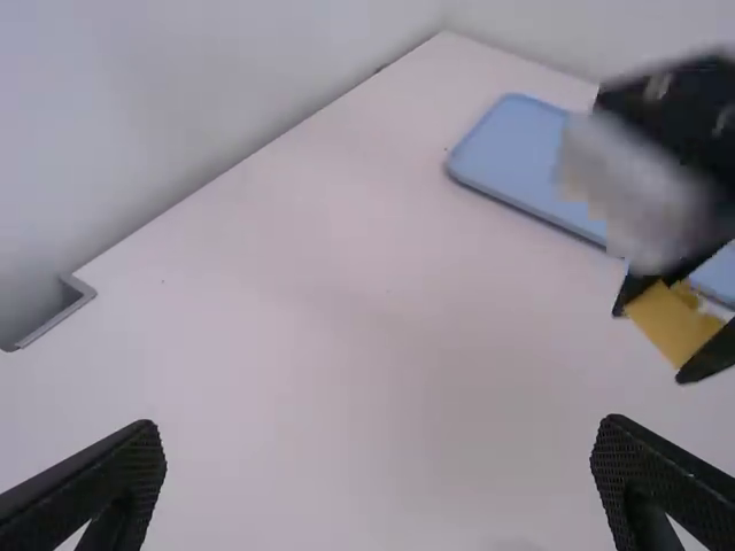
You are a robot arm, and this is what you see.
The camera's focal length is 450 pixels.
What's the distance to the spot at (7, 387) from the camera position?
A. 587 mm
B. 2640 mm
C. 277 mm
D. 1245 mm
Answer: C. 277 mm
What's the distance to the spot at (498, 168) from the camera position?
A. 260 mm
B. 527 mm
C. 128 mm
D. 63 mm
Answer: B. 527 mm
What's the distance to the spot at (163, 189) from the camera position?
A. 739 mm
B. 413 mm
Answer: B. 413 mm
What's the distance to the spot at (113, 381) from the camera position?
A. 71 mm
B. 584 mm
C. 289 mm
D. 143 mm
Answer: C. 289 mm
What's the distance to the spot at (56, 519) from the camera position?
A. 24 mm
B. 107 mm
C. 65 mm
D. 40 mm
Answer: C. 65 mm
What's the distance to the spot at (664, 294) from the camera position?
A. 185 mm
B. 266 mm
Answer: A. 185 mm
